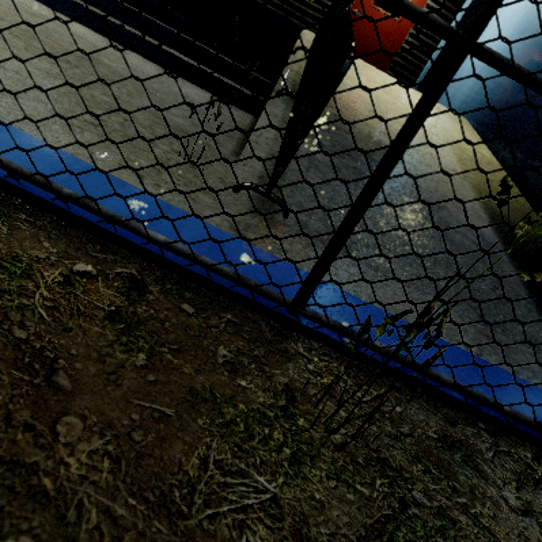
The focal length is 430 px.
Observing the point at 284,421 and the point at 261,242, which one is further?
the point at 261,242

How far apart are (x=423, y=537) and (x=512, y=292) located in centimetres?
270

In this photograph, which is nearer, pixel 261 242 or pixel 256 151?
pixel 261 242

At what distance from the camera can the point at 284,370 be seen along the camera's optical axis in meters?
1.45

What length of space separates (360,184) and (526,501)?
8.27ft

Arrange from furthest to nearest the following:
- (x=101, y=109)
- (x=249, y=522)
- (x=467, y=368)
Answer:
(x=101, y=109)
(x=467, y=368)
(x=249, y=522)

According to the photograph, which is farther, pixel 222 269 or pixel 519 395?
pixel 519 395

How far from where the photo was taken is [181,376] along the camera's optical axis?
3.87 feet

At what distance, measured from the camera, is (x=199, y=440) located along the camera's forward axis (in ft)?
3.41

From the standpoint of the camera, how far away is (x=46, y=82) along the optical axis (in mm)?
2653

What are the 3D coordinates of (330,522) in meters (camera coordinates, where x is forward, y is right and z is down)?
(1.05, 0.13, 0.57)

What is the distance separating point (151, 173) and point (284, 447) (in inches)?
62.0

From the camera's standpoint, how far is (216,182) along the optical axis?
2.62 m

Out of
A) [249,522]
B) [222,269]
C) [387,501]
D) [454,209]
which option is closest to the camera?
[249,522]

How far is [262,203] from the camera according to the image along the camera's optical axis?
2.63m

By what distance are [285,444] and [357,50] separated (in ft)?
36.4

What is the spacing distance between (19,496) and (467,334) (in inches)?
92.2

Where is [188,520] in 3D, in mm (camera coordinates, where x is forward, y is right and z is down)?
(869, -164, 485)

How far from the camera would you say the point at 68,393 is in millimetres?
958

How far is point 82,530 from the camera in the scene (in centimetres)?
76

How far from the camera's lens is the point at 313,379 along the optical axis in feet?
4.87

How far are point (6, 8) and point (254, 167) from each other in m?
3.38

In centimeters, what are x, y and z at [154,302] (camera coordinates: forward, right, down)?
(139, -38, 10)
